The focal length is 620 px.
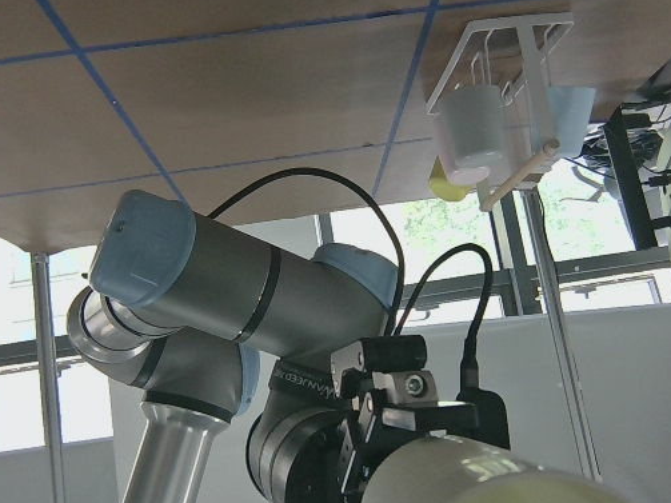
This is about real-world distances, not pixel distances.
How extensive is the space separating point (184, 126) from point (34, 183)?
0.31 m

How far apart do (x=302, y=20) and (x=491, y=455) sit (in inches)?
23.61

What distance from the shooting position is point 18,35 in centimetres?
63.5

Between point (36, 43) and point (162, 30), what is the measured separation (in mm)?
130

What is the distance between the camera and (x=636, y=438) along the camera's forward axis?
2.66 metres

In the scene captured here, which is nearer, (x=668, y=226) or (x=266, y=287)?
(x=266, y=287)

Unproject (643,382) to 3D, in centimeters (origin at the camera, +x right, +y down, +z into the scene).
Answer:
(133.9, 56.9, 269.2)

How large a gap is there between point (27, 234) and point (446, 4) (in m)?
0.98

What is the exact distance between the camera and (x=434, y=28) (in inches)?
29.57

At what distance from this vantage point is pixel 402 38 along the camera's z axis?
760mm

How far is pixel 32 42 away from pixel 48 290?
86.9 centimetres

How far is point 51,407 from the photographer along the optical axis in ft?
4.40

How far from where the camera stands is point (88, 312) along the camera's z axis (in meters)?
0.54

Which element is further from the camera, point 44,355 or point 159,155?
point 44,355

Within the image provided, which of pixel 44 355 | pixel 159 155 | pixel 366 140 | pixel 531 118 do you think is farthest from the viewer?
pixel 44 355

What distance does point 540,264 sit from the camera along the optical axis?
1.45m

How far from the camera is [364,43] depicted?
2.493 ft

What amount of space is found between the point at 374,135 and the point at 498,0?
0.37m

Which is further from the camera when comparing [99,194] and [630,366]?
[630,366]

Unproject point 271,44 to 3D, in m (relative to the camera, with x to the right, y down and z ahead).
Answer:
(-0.074, -0.239, 0.727)

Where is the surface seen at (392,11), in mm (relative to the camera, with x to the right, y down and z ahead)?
(64, -267, 703)

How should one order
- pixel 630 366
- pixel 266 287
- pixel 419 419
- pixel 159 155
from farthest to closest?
pixel 630 366
pixel 159 155
pixel 266 287
pixel 419 419

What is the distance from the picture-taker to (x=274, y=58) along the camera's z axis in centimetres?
75.8
